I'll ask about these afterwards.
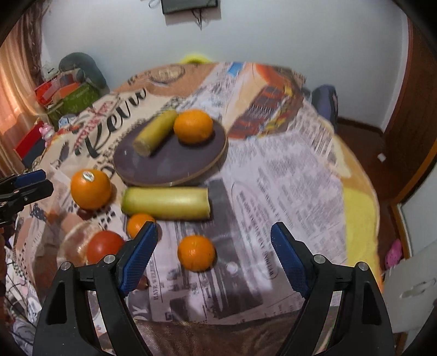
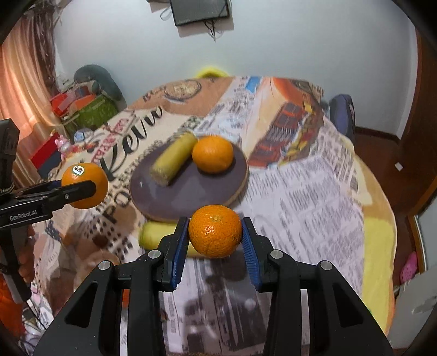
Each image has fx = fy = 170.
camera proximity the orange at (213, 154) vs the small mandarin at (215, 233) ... The small mandarin.
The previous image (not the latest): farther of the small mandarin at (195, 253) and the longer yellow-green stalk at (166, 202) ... The longer yellow-green stalk.
